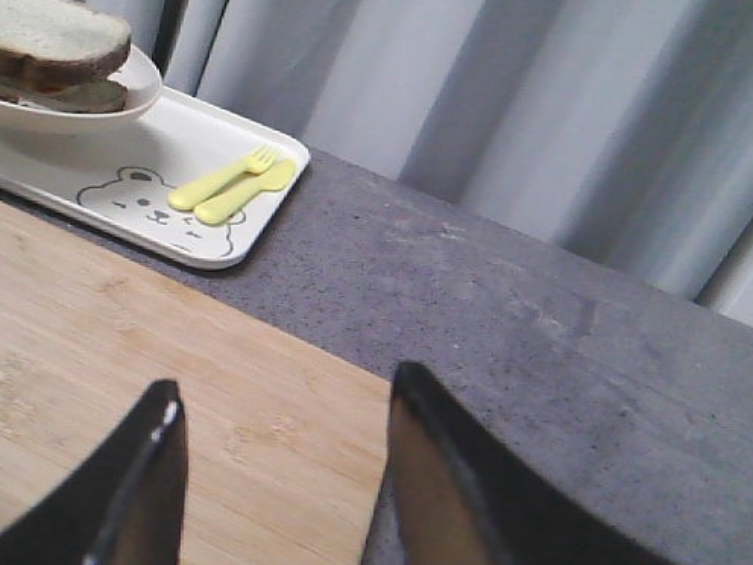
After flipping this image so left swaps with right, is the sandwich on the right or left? right
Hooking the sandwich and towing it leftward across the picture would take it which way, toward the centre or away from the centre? away from the centre
